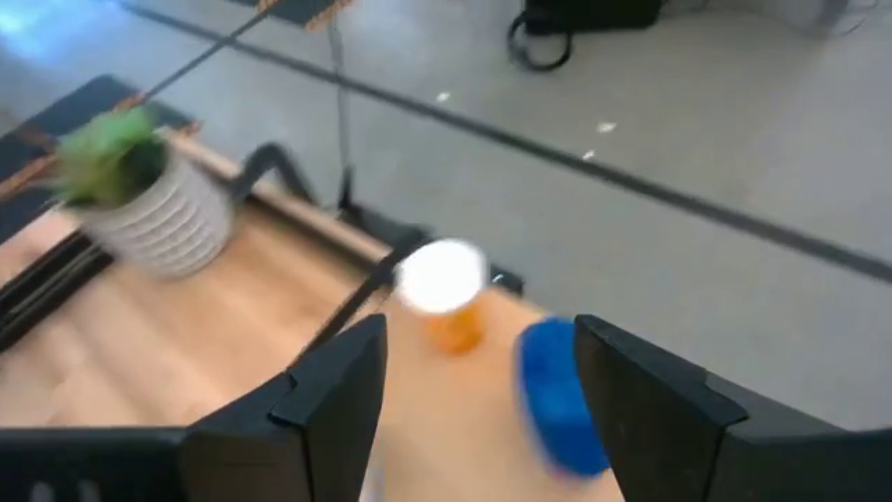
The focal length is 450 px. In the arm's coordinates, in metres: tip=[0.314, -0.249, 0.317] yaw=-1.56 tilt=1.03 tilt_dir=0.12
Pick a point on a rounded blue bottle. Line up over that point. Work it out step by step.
Rounded blue bottle: at (558, 391)
Going straight down, the gripper lands at: (518, 481)
Error right in the picture ≈ 0.021 m
Error up in the picture ≈ 0.018 m
Picture right, in the arm's axes = (cos(yaw), sin(yaw)) = (cos(-1.56), sin(-1.56)) = (0.011, -1.000)
Picture up, in the arm's axes = (-sin(yaw), cos(yaw)) = (1.000, 0.011)
Move = error right * picture right + error up * picture up = 0.021 * (0.011, -1.000) + 0.018 * (1.000, 0.011) = (0.018, -0.021) m
New position = tip + move = (0.314, -0.249) + (0.018, -0.021) = (0.332, -0.270) m
Length of the move = sqrt(0.018^2 + (-0.021)^2) = 0.028 m
Already lined up (within 0.02 m)? 0.028 >= 0.02, so no
